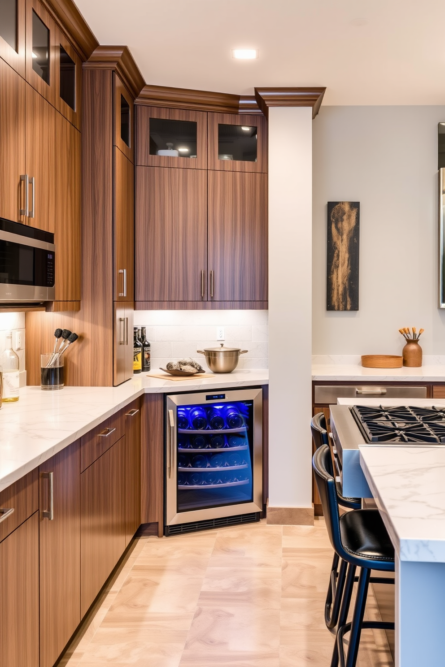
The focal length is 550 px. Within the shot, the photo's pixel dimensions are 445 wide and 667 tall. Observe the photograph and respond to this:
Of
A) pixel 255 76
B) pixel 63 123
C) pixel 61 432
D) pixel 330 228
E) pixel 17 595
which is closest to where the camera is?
pixel 17 595

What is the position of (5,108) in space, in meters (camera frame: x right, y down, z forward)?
(-0.82, -0.85, 2.05)

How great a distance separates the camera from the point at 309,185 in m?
3.50

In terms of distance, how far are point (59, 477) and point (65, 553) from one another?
1.00 ft

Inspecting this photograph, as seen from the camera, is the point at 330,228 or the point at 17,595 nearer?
the point at 17,595

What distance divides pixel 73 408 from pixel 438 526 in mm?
1772

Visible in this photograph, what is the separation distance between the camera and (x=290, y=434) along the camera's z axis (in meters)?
3.55

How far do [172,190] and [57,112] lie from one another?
3.54ft

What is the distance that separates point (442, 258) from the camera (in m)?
3.94

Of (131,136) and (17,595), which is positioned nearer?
(17,595)

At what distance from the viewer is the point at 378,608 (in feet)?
7.84

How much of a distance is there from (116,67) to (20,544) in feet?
8.21

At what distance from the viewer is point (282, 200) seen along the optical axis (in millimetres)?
3512

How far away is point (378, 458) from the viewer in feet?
4.92

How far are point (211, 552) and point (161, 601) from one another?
0.58 m

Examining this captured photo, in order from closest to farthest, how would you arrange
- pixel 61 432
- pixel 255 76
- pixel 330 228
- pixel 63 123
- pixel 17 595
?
1. pixel 17 595
2. pixel 61 432
3. pixel 63 123
4. pixel 255 76
5. pixel 330 228

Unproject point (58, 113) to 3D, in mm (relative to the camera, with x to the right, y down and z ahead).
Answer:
(-793, -1064, 2637)

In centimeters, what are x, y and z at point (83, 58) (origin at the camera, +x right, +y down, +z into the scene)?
(-75, -149, 296)

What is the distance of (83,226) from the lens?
304 cm

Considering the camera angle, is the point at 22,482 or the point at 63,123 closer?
the point at 22,482

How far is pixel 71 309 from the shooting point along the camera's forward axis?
115 inches

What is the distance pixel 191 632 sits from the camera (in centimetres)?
232

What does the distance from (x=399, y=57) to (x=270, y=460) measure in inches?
99.8
